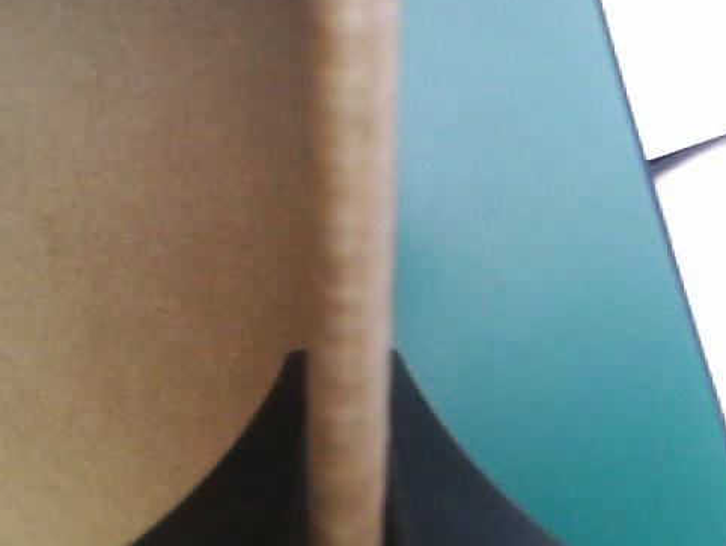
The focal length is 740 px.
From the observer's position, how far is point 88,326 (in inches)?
6.00

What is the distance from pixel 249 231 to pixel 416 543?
8.7 centimetres

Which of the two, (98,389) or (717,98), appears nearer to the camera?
(98,389)

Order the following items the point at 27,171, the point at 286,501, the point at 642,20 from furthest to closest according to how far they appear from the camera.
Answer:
the point at 642,20
the point at 27,171
the point at 286,501

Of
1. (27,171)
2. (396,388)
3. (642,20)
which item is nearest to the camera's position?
(396,388)

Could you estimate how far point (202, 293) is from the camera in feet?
0.495

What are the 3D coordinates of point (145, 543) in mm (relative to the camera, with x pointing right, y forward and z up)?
(-20, 70, -25)

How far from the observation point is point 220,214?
146mm

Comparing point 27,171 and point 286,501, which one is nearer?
point 286,501

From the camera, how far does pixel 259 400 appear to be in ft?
0.518

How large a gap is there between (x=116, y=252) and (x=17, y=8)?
0.049 meters

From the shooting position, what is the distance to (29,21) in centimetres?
13.3

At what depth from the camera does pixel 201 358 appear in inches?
6.11

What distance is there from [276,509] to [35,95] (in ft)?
0.321

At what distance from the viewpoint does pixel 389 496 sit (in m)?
0.081

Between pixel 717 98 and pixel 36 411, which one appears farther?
pixel 717 98

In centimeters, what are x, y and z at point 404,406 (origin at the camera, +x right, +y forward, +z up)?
(0.5, 10.1, -1.8)

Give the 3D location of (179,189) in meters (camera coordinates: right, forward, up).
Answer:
(-0.036, 0.144, 0.016)

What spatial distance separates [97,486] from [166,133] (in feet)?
0.258

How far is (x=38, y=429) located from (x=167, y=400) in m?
0.028

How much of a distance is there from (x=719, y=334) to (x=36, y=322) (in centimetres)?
19.5

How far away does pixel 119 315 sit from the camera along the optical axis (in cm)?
15.2

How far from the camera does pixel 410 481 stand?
0.084 metres
